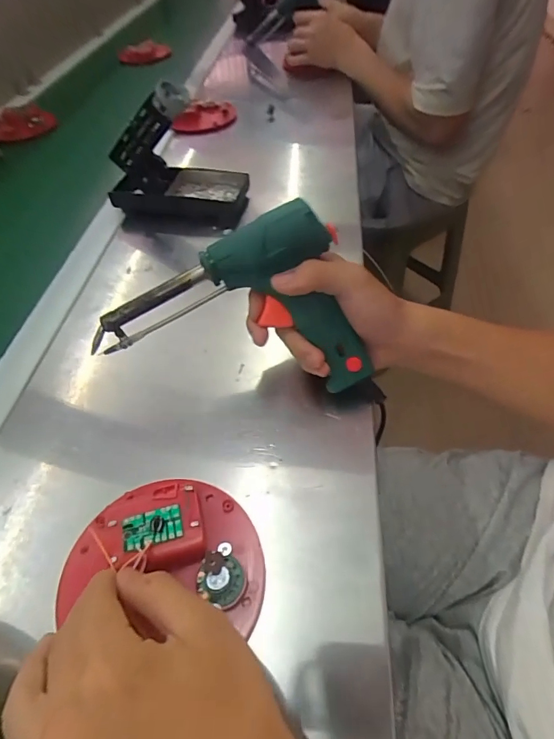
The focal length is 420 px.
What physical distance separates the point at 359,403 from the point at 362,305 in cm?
9.0

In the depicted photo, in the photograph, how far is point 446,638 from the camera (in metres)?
0.360

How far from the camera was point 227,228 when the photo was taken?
1.659 feet

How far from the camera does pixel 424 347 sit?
34.3 centimetres

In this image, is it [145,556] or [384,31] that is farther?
[384,31]

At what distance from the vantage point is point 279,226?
29.6cm

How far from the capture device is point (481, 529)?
1.257 feet

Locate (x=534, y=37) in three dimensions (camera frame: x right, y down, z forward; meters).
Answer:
(0.427, -0.551, 0.703)

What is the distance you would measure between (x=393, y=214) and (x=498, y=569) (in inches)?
28.76

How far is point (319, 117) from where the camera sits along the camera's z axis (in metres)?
0.989

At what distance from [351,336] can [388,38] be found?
2.582 feet

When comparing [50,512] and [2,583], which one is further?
[50,512]

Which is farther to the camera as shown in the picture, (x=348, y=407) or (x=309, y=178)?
(x=309, y=178)

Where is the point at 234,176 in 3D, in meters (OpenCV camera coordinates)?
(-0.055, -0.248, 0.545)

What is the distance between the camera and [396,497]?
40.3cm

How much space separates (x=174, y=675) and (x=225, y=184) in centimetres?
53.4

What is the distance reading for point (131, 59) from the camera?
94.4 centimetres

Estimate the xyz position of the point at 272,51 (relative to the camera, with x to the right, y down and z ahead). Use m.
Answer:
(-0.011, -0.774, 1.030)

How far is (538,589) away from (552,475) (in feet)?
0.381

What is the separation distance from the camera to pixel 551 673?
11.37 inches

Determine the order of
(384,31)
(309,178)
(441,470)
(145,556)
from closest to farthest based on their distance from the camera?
(145,556)
(441,470)
(384,31)
(309,178)

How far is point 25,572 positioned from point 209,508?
4.78 inches

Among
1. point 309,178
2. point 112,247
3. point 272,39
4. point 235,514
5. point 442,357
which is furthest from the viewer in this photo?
point 309,178
